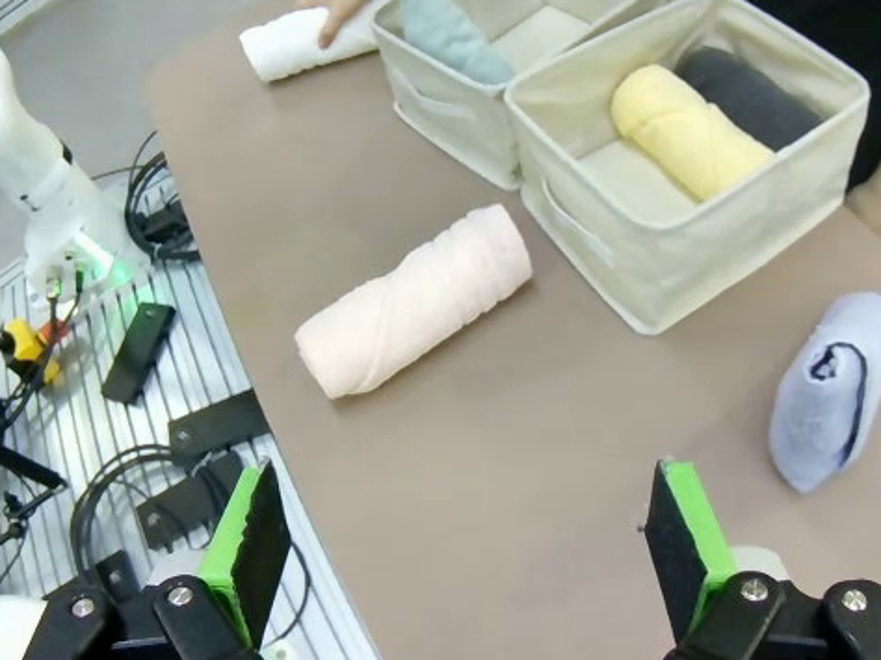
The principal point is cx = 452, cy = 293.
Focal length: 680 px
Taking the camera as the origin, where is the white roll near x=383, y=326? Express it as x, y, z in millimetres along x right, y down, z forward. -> (-58, 24, 564)
